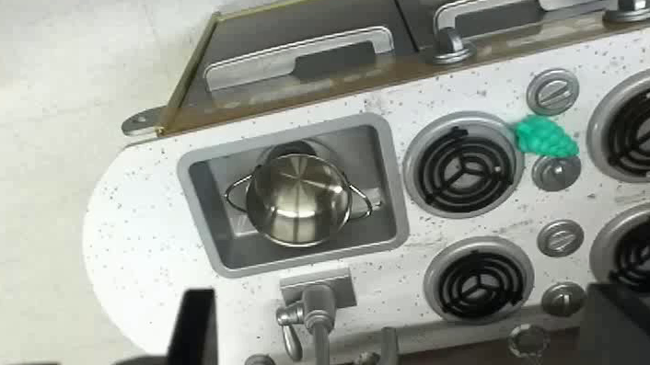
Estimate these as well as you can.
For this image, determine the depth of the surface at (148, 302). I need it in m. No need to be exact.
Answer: It's about 0.89 metres away.
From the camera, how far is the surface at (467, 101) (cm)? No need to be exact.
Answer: Somewhere near 76 centimetres.
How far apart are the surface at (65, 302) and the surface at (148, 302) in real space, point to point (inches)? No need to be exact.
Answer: The distance is about 34 inches.
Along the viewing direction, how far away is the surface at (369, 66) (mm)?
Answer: Its depth is about 851 millimetres.
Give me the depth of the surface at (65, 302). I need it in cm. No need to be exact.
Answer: Estimated at 164 centimetres.
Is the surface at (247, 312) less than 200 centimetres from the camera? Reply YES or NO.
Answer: YES.
